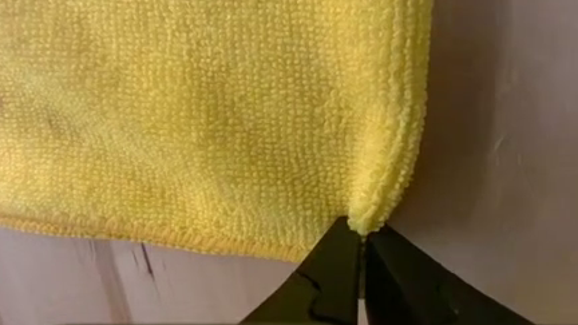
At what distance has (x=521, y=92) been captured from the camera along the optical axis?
0.288ft

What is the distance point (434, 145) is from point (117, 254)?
4.09 inches

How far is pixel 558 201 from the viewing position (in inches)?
3.66

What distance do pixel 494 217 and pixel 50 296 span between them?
0.150 meters

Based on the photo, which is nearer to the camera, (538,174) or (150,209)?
(538,174)

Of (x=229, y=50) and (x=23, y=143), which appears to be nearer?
(x=229, y=50)

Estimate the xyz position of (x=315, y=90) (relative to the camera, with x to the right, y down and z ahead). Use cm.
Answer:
(0.6, -1.7, 10.0)

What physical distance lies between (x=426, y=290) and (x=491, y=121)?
4.6 cm

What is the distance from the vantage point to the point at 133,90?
0.376ft

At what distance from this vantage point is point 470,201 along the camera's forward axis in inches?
3.92

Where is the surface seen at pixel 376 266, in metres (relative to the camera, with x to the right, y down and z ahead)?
(0.017, 0.020, 0.082)

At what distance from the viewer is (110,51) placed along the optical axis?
0.114m

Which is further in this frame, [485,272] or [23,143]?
[23,143]

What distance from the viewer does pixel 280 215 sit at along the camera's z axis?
0.111 metres

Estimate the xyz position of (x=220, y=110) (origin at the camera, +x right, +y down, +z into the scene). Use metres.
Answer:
(-0.017, -0.013, 0.109)

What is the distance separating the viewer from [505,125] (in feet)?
0.299

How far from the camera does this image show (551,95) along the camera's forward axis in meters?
0.086

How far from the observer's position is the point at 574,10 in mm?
80

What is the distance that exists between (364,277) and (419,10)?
0.056m

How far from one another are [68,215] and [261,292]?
6.1cm

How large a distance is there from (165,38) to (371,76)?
0.168ft
